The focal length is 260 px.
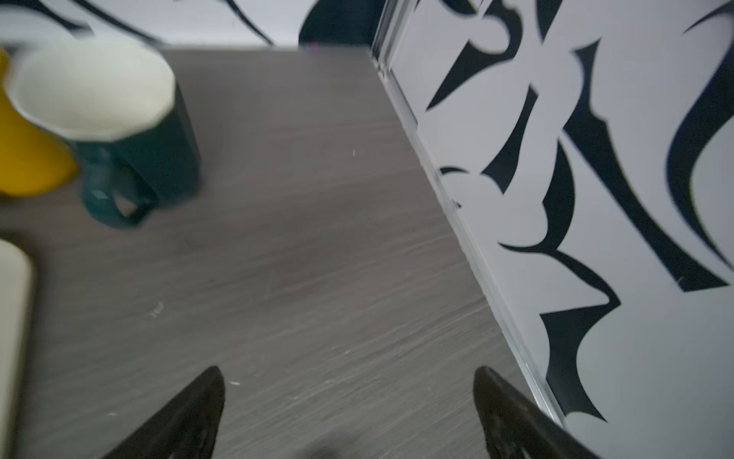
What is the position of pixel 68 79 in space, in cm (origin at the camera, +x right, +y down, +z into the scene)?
(-18.8, -9.6, 17.2)

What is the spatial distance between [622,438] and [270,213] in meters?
0.438

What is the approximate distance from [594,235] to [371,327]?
240 millimetres

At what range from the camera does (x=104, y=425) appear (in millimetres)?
187

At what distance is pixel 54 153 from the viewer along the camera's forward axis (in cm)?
21.3

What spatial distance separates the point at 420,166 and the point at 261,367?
0.299 m

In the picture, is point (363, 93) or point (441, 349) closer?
point (441, 349)

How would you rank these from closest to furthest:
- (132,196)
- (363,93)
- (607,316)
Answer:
(132,196) < (607,316) < (363,93)

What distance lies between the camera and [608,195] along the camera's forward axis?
9.46 inches

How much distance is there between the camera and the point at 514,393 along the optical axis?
2.94 inches

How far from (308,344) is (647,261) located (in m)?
0.311

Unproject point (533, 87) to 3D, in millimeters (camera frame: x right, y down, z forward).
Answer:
(199, -146, 279)

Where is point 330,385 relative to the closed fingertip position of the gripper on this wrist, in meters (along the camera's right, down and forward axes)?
(-0.017, 0.080, 0.140)

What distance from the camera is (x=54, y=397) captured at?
0.610 feet

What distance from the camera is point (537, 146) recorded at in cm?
28.7

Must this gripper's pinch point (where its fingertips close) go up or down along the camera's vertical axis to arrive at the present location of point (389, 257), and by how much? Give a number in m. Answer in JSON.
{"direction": "up", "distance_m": 0.023}

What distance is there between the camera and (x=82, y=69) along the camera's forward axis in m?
0.175

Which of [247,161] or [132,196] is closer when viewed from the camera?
[132,196]

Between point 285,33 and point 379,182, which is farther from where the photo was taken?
point 285,33

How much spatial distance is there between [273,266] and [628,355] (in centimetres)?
36.0

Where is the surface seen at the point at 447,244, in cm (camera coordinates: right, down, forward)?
(12.4, 1.6, 32.6)

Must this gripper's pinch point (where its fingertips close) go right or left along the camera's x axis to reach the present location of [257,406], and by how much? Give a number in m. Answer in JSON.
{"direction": "left", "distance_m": 0.076}

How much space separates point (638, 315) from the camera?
0.783ft

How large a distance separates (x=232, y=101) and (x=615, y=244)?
440 millimetres

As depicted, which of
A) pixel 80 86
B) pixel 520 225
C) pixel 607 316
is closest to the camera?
pixel 80 86

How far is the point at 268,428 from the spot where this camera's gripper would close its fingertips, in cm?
16.8

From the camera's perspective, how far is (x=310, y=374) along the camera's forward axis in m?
0.233
